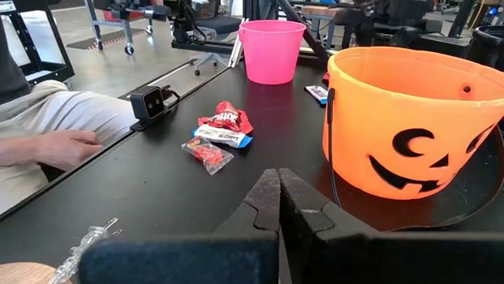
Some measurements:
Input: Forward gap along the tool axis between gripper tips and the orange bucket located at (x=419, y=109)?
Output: 0.108 metres
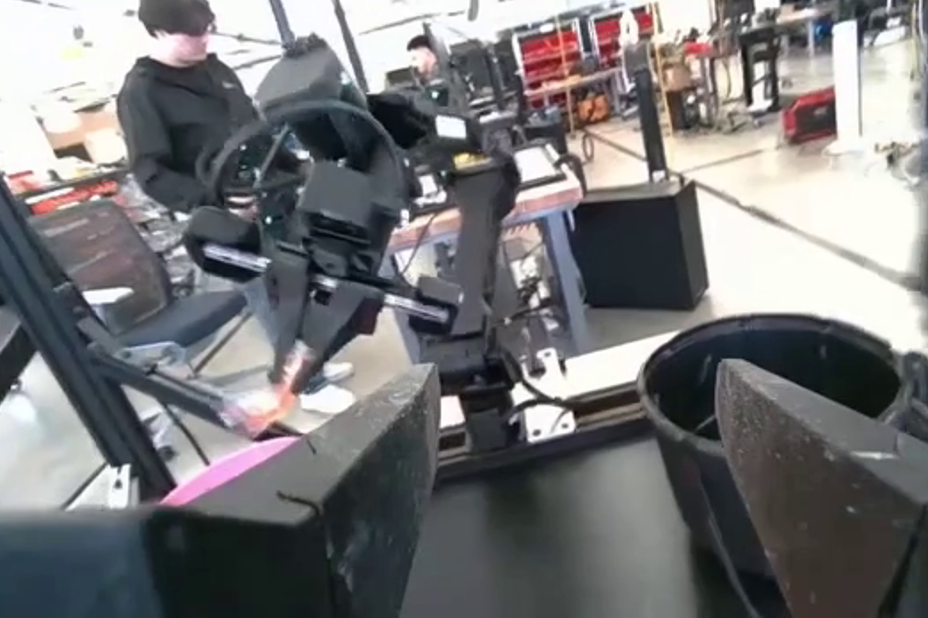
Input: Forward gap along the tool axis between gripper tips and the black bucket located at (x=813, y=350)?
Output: 0.314 metres
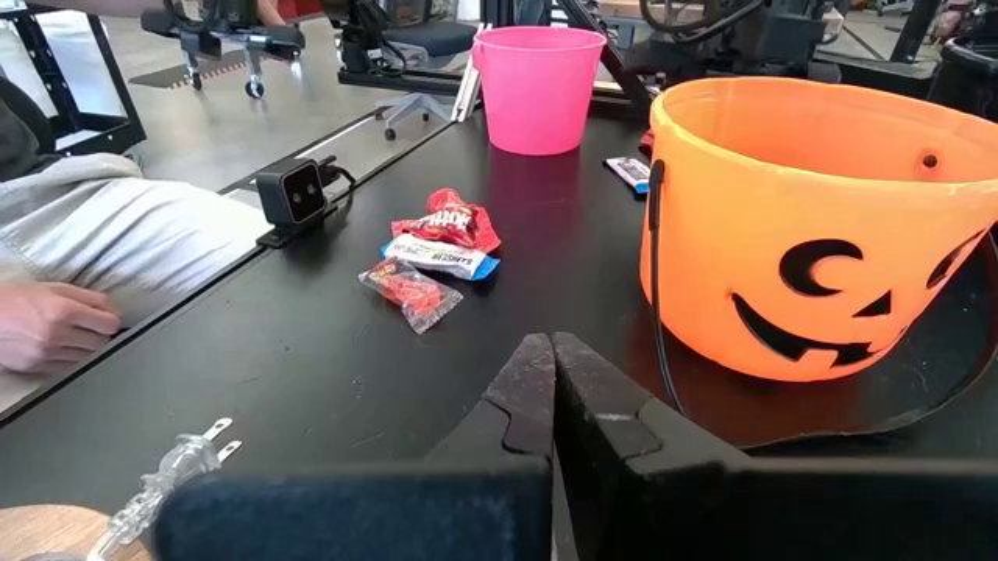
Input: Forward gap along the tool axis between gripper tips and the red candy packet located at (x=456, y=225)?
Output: 0.289 metres
